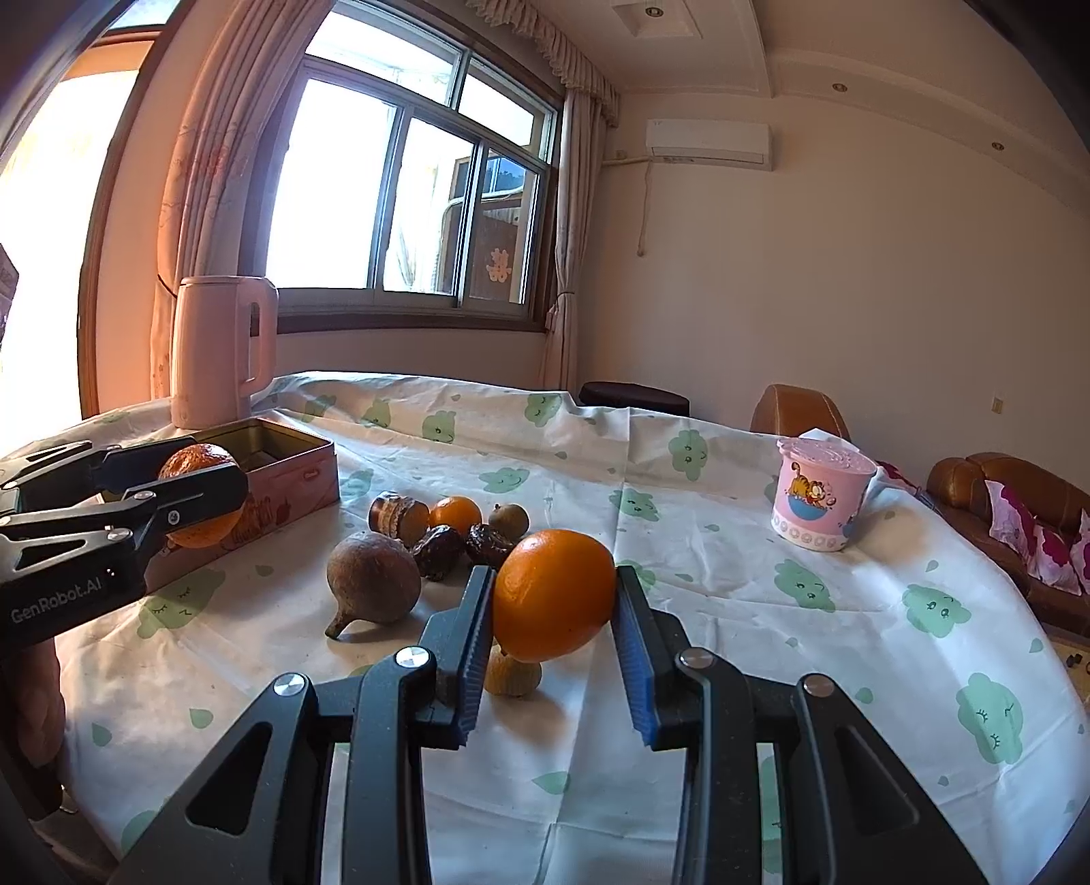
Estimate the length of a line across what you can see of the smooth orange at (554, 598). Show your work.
True span ≈ 3.5 cm
Endpoints: (554, 529), (554, 657)
Apparent span = 657 − 529 = 128 px
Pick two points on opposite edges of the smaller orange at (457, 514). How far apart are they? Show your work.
True span ≈ 3.3 cm
Endpoints: (434, 506), (480, 523)
Apparent span = √((480 − 434)² + (523 − 506)²) = 49 px
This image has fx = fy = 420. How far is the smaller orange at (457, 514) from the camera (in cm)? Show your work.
Depth = focal length × true span ÷ apparent span = 420 × 3.3 ÷ 49 = 28.3 cm
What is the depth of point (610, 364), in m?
2.613
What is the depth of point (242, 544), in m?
0.228
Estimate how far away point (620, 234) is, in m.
2.365
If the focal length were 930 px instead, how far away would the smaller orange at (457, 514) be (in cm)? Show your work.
Depth = focal length × true span ÷ apparent span = 930 × 3.3 ÷ 49 = 62.6 cm
